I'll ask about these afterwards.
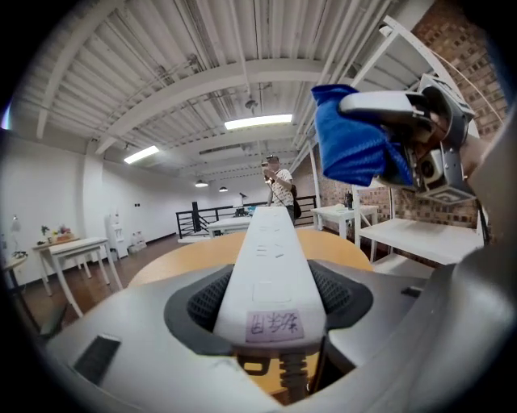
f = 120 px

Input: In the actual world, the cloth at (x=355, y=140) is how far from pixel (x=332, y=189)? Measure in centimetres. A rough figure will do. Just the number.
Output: 284
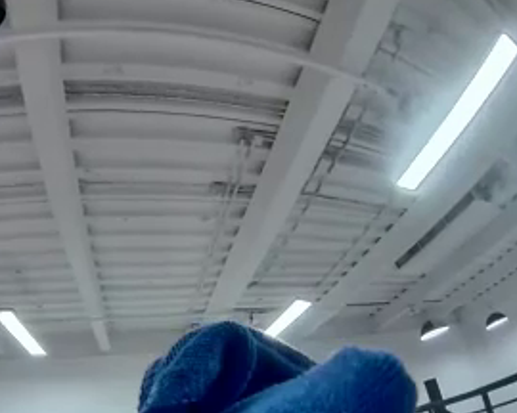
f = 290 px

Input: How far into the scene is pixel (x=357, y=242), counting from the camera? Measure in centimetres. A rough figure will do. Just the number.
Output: 343
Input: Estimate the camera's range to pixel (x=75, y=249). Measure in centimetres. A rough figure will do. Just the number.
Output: 209
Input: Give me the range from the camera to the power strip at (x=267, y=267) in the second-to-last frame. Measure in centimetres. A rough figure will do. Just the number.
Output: 9
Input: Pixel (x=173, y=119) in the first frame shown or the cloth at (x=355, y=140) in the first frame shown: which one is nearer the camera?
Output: cloth at (x=355, y=140) in the first frame shown
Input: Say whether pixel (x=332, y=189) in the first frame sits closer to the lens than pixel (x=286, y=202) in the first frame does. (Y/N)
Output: N.
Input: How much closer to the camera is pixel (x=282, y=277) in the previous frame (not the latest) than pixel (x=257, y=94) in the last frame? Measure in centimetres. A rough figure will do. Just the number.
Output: 187
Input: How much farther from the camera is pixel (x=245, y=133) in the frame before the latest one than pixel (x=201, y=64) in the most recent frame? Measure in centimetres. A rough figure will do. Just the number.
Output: 106
